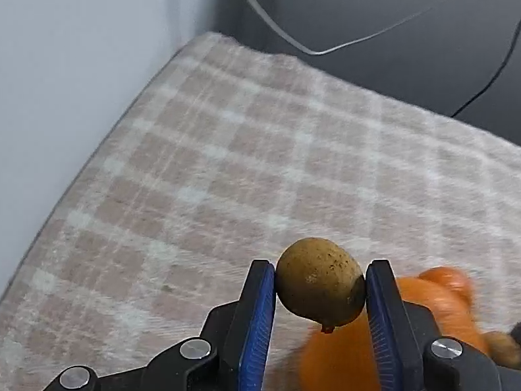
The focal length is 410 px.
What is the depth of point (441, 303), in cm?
14.5
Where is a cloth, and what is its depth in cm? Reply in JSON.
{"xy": [211, 179], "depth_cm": 23.0}
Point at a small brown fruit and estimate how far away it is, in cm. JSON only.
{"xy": [321, 282], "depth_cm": 11.2}
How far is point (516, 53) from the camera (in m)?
0.448
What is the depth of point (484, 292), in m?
0.229
